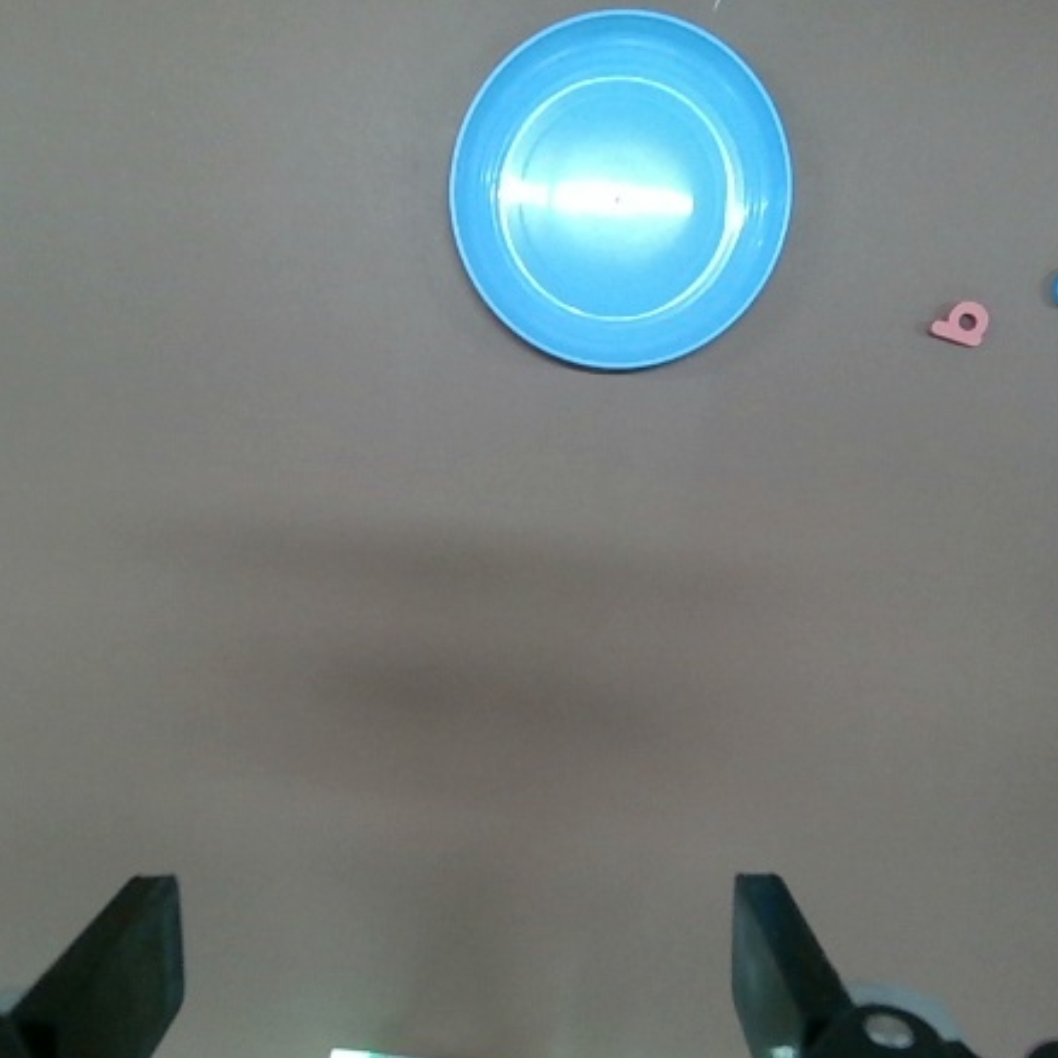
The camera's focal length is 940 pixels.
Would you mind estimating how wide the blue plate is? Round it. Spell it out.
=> eight inches
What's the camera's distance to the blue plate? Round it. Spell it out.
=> twenty-two inches
